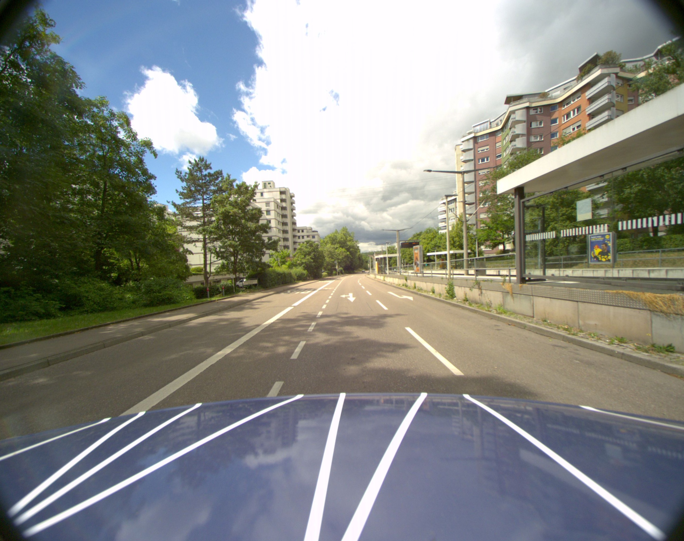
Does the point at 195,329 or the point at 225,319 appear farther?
the point at 225,319

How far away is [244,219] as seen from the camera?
1986cm

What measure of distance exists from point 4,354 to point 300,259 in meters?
38.5

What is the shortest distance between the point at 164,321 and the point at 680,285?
20989mm

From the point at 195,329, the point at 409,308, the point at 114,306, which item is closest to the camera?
the point at 195,329

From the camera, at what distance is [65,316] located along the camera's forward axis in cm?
1078

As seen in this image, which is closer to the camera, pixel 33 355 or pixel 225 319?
pixel 33 355

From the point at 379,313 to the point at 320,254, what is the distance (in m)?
36.0

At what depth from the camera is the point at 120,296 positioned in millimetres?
13143

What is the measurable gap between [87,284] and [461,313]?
18.0 meters

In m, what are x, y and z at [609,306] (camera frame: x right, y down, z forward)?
(4.89, 0.61, 4.42)

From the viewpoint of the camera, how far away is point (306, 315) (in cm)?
950

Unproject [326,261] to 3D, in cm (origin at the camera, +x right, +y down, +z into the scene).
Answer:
(-406, -272, 5618)

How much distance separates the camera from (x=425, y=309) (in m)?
9.77

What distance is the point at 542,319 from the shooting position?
19.5 feet

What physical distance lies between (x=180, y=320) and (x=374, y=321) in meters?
6.96

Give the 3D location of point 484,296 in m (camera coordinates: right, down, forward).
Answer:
(4.98, 0.82, 8.47)

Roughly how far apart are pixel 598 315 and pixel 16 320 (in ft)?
58.0

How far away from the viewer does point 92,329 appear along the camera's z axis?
7.21 m

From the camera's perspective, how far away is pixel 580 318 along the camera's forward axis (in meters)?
4.98

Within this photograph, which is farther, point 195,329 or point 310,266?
point 310,266

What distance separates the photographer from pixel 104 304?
12.0 meters

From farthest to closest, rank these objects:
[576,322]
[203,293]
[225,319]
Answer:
[203,293] → [225,319] → [576,322]
